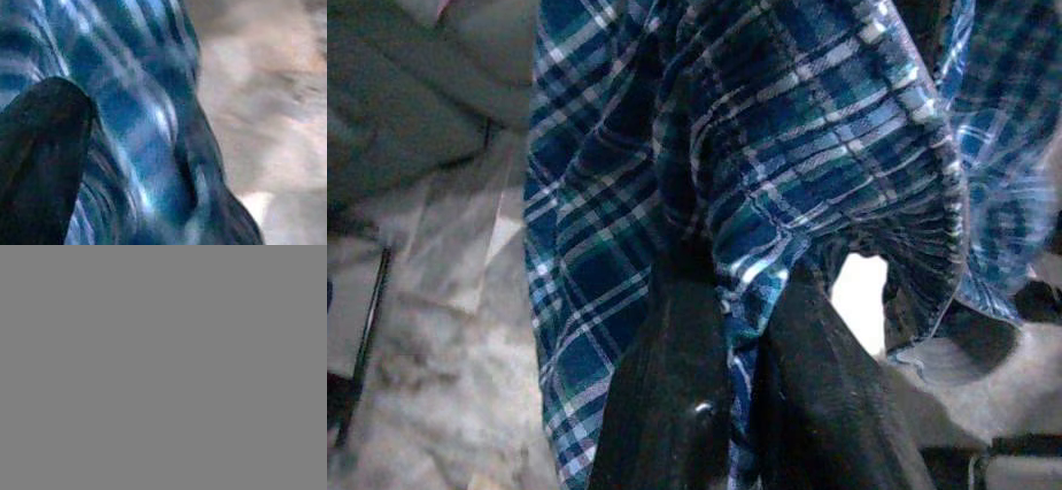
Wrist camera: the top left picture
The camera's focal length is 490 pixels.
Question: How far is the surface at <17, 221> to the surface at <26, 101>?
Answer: As the crow flies, the surface at <17, 221> to the surface at <26, 101> is 2.4cm.

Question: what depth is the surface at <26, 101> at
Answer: In this image, the depth of the surface at <26, 101> is roughly 8.7cm.

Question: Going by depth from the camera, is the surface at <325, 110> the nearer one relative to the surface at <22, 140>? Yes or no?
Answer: no

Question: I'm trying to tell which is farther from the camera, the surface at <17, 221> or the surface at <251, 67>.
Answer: As for the surface at <17, 221> and the surface at <251, 67>, the farther away is the surface at <251, 67>.

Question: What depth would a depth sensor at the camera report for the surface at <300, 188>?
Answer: The distance from the camera to the surface at <300, 188> comes out to 93.9cm.

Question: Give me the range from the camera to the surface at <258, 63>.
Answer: As far as I can tell, the surface at <258, 63> is 105.5cm from the camera.

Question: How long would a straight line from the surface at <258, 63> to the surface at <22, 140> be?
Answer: The actual distance between the surface at <258, 63> and the surface at <22, 140> is close to 101.5cm.

